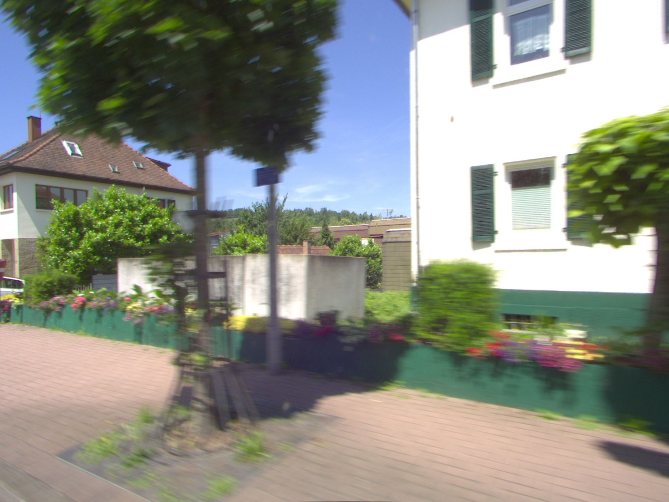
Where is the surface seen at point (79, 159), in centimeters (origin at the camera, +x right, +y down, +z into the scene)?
(-1513, -523, 2502)

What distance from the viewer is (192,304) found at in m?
3.19

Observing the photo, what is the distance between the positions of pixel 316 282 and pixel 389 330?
1805mm

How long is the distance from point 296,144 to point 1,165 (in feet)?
96.7

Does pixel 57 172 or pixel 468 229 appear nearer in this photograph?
pixel 468 229

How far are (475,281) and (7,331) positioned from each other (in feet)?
29.4

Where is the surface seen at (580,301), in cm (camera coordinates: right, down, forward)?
(459, 91, 748)

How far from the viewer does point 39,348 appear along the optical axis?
6.61 meters

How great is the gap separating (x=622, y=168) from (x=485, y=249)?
13.4 feet

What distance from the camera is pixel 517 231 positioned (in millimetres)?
8431

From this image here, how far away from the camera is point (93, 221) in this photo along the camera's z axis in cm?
1978

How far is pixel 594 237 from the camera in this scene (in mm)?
4810

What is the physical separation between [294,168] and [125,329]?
16.7 ft

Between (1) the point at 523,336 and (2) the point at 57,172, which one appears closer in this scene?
(1) the point at 523,336

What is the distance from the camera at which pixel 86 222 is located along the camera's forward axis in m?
19.8

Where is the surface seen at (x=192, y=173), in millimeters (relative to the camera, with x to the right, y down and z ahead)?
(-1051, -553, 3095)

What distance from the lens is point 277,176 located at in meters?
4.30

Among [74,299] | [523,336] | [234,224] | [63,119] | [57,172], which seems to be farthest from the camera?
[234,224]

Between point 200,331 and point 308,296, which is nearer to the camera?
point 200,331

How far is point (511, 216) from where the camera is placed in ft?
27.8

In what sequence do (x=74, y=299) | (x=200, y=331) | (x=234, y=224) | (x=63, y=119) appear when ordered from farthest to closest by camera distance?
(x=234, y=224) → (x=74, y=299) → (x=200, y=331) → (x=63, y=119)

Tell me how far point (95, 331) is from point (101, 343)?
30.5 inches

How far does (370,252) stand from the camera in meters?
38.1
